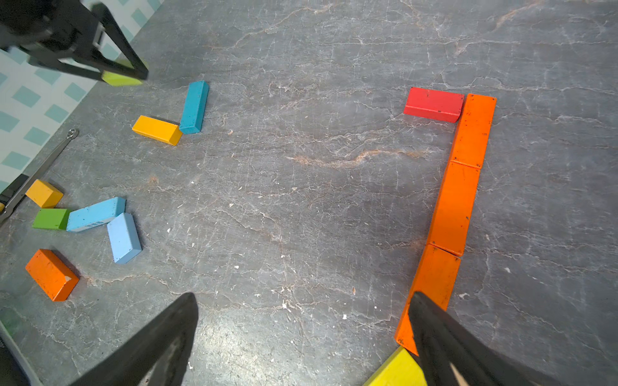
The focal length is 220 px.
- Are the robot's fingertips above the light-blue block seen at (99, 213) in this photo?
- No.
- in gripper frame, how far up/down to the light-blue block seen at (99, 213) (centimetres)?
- For the arm to point straight at the light-blue block seen at (99, 213), its up/down shift in the gripper's own frame is 8.8 cm down.
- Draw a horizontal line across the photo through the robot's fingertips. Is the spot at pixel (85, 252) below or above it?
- In the photo, the spot at pixel (85, 252) is above the robot's fingertips.
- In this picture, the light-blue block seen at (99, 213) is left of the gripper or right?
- To line up with the light-blue block seen at (99, 213), the gripper must shift left.
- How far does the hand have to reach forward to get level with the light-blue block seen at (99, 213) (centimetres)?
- Along where the gripper points, the separation between its tips and the light-blue block seen at (99, 213) is 20.5 cm.
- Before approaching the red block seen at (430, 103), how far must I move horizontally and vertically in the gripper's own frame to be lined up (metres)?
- The in-plane displacement from the gripper axis to the red block seen at (430, 103) amounts to 0.152 m right and 0.055 m up.
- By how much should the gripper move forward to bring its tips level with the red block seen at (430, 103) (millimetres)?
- Moving straight along its axis, the tool tip reaches the level of the red block seen at (430, 103) after 216 mm.
